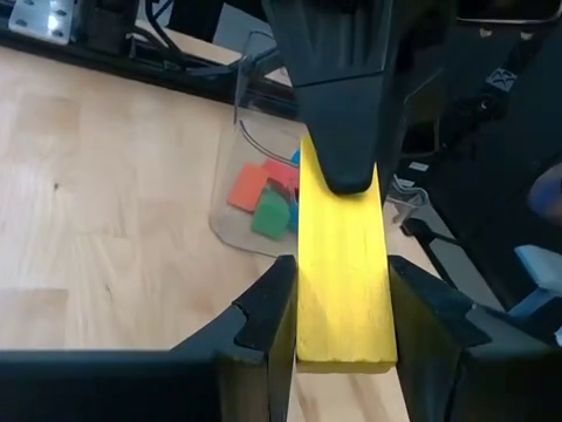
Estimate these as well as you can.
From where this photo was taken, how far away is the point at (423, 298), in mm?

76mm

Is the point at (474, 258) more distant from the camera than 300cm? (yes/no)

no

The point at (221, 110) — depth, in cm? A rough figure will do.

49cm

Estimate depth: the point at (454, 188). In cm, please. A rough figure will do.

233cm

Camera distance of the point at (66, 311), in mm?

237mm

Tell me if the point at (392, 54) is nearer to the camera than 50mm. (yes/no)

no

